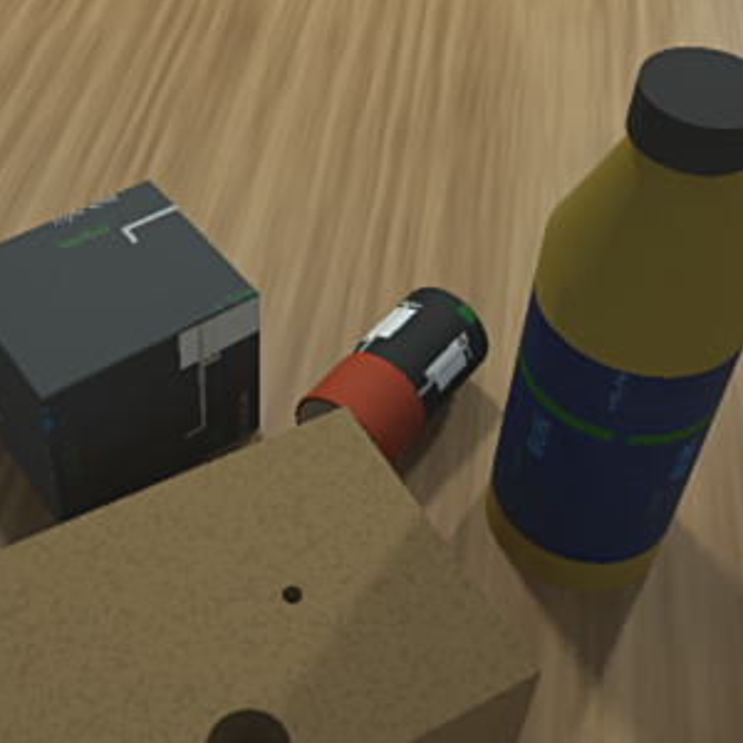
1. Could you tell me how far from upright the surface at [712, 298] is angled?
24°
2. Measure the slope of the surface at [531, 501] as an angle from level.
90°
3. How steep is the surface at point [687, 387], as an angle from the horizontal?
90°
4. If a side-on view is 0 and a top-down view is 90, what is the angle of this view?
49°
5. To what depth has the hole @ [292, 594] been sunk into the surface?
6 mm
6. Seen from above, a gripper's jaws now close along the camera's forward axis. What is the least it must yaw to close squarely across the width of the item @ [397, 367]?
54°
